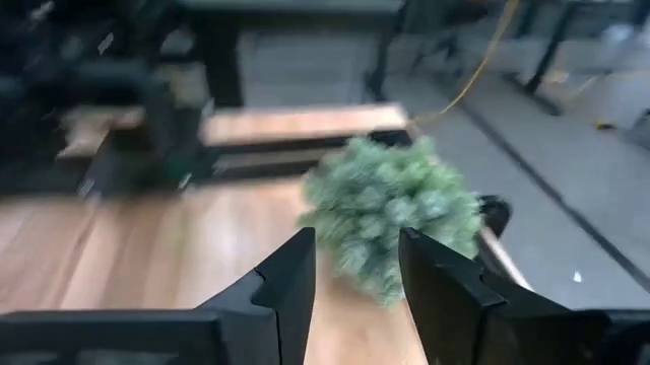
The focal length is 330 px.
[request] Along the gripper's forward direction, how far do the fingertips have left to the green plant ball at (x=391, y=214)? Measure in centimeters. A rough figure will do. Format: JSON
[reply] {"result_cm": 12}
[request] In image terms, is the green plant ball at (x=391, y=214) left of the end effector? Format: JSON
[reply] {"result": false}
